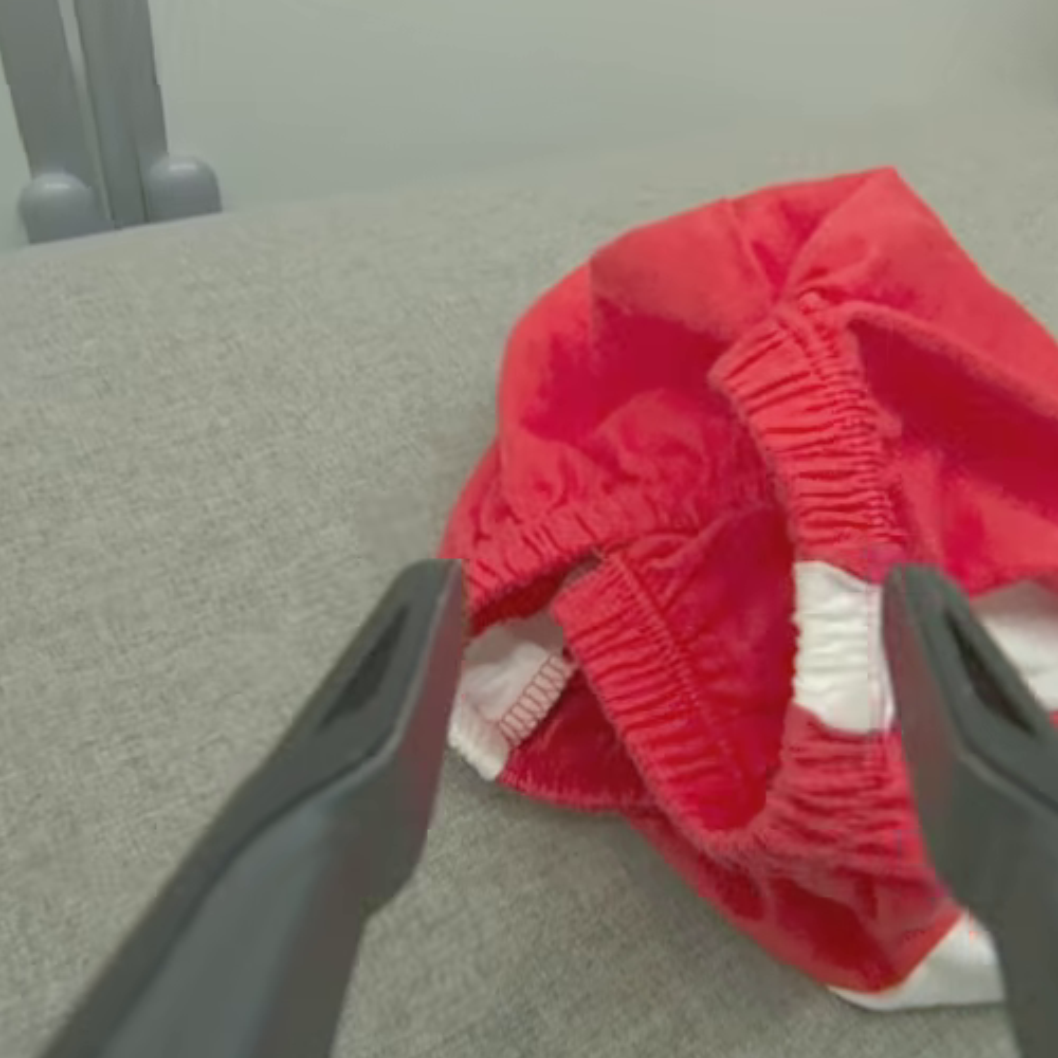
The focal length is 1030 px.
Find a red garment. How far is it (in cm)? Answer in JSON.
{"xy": [794, 409], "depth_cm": 15.0}
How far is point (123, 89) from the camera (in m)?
0.570
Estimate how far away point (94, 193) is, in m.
0.598
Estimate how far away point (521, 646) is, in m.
0.201
